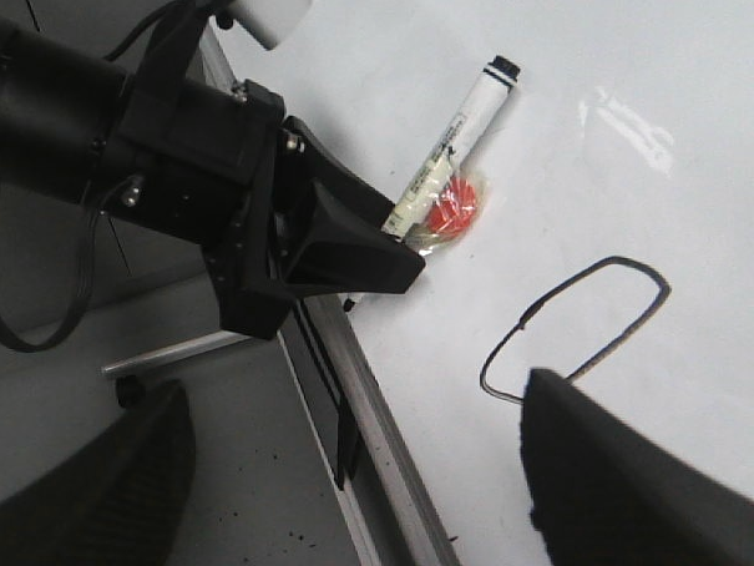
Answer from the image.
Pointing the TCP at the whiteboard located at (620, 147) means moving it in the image up.
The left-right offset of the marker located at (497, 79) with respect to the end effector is 0.06 metres to the right.
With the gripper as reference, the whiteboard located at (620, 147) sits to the right.
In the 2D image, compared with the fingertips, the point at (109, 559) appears lower.
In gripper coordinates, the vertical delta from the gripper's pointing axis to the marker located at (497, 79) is 0.05 metres up.
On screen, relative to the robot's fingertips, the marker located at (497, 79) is higher.
